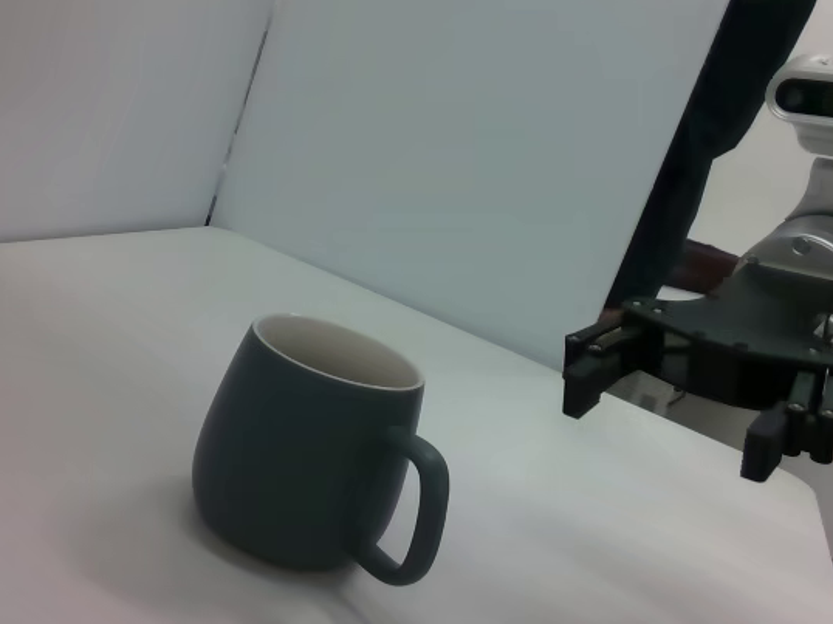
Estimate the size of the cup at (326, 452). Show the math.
Actual span: about 11.8 cm
Opposite edges: (303, 570), (351, 330)
Span in the image = sqrt((351 - 303)^2 + (570 - 330)^2) = 245 px
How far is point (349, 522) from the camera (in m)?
0.396
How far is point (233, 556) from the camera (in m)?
0.395
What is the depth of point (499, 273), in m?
0.889
